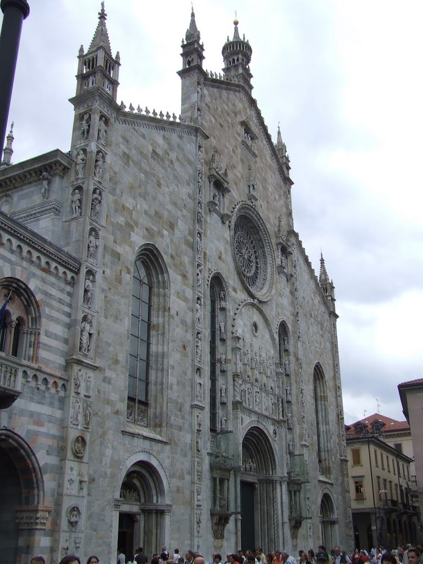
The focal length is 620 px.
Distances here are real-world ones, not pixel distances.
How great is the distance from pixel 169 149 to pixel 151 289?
234 inches

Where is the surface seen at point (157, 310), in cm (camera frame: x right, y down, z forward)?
(-192, 103, 2217)

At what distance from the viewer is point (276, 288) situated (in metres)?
32.6

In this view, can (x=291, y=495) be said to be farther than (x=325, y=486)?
No

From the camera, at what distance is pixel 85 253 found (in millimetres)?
18312

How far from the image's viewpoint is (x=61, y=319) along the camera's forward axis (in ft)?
55.9

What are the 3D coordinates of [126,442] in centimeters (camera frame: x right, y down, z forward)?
(-253, 481, 1859)

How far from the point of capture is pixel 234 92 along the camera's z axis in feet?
105

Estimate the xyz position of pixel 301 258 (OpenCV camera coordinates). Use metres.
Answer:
(5.43, -1.44, 37.41)

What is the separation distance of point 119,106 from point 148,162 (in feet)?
7.64

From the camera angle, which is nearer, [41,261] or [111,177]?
[41,261]

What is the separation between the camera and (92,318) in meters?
17.9

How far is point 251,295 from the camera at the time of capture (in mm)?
29203

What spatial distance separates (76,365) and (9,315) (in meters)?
2.38

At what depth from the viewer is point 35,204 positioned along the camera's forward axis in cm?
1978

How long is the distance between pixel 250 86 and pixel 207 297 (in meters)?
15.9

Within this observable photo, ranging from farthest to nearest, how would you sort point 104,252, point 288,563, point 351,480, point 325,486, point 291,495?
point 351,480 → point 325,486 → point 291,495 → point 104,252 → point 288,563

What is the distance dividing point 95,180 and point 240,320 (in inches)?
425

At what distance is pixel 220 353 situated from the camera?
25.7m

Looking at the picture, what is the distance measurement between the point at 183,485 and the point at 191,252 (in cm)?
871

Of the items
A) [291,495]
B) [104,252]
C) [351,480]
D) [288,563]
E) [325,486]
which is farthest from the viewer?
[351,480]

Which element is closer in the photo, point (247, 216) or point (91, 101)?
point (91, 101)

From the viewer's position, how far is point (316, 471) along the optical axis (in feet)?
108
